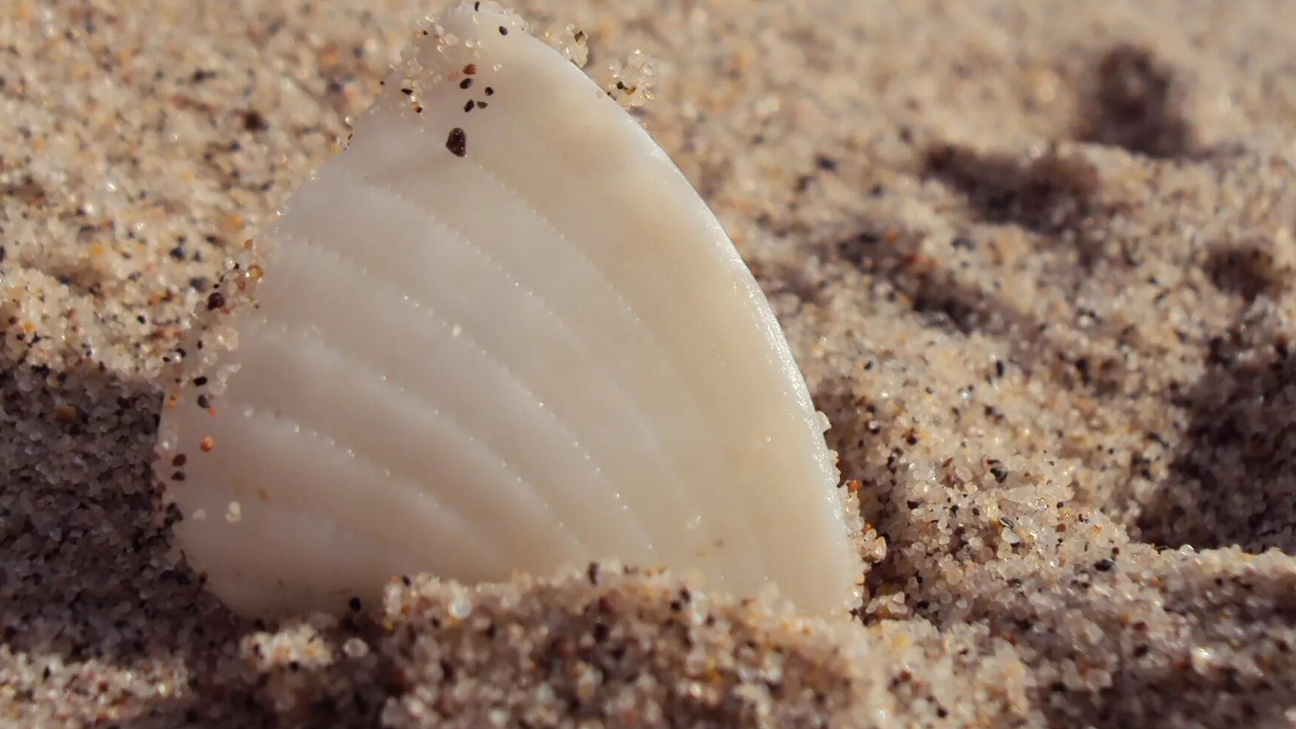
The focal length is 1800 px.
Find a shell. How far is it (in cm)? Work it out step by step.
Pixel: (500, 361)
Endpoints: (204, 333), (807, 390)
Size in the image = √((807 - 204)² + (390 - 333)²) = 606 px
Physical size ≈ 2.3 cm
Depth = focal length · physical size / size in the image = 1800 · 2.3 / 606 = 6.8 cm
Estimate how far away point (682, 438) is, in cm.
6.8
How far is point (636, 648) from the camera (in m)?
0.065
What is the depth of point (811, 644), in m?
0.065
